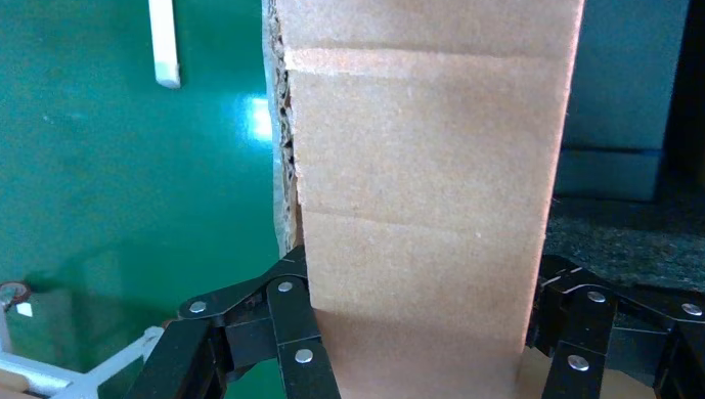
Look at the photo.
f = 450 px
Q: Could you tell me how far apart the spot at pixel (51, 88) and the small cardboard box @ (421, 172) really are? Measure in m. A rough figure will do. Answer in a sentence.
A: In the real scene, the spot at pixel (51, 88) and the small cardboard box @ (421, 172) are separated by 1.73m, point to point.
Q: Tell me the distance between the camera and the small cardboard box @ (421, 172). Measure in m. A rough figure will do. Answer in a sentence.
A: In this image, the depth of the small cardboard box @ (421, 172) is roughly 0.10m.
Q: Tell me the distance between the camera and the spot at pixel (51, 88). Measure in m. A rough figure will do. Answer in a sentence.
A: Relative to the camera, the spot at pixel (51, 88) sits at a depth of 1.48m.
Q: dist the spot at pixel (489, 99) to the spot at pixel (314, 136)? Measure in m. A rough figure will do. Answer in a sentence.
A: distance from the spot at pixel (489, 99) to the spot at pixel (314, 136) is roughly 0.04m
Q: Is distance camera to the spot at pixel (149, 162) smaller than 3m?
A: yes
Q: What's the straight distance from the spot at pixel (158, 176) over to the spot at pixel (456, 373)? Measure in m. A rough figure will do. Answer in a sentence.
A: As the crow flies, the spot at pixel (158, 176) to the spot at pixel (456, 373) is 1.48m.
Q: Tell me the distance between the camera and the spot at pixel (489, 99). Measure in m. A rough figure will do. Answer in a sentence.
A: As far as I can tell, the spot at pixel (489, 99) is 0.09m from the camera.
